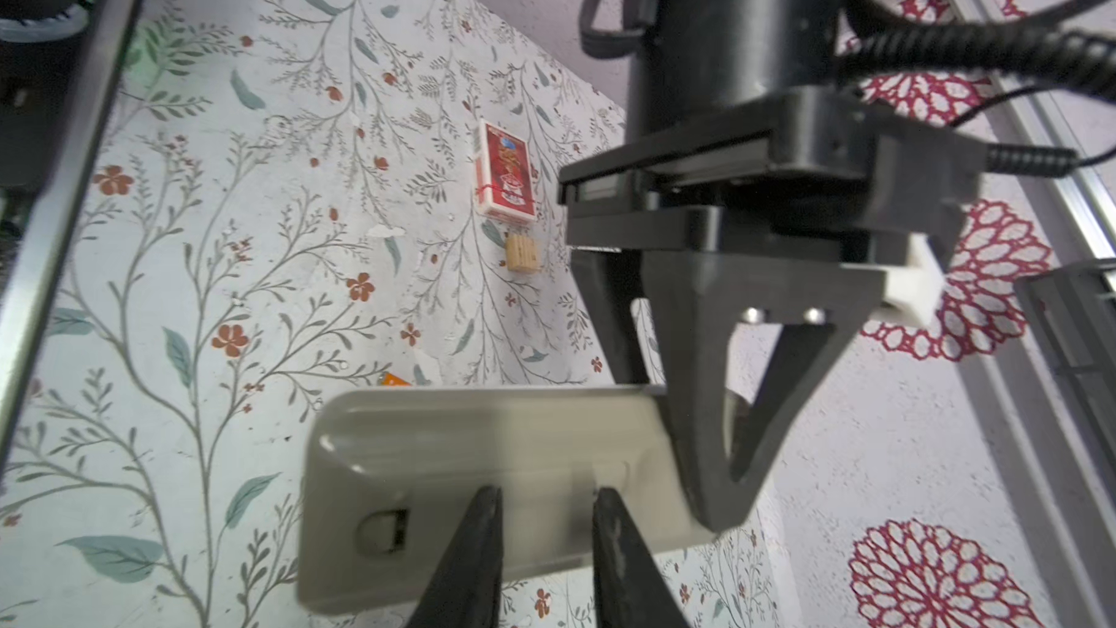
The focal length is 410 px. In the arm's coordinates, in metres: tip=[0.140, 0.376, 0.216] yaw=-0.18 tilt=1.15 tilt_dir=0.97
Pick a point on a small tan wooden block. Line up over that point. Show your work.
Small tan wooden block: pixel (522, 259)
Going straight down, the gripper lands at: (538, 511)
Error right in the picture: about 0.138 m (as if seen from straight overhead; perspective puts the point's pixel left of the landing spot)
Error up in the picture: about 0.203 m
Picture right, in the arm's axes = (cos(yaw), sin(yaw)) = (cos(-0.18), sin(-0.18)) = (0.984, -0.179)
Picture up, in the arm's axes = (-sin(yaw), cos(yaw)) = (0.179, 0.984)
Move = error right * picture right + error up * picture up = 0.138 * (0.984, -0.179) + 0.203 * (0.179, 0.984) = (0.172, 0.175) m
New position = tip + move = (0.140, 0.376) + (0.172, 0.175) = (0.312, 0.551) m
Distance to move = sqrt(0.172^2 + 0.175^2) = 0.245 m
Lined up to begin with (within 0.02 m)? 0.245 >= 0.02, so no
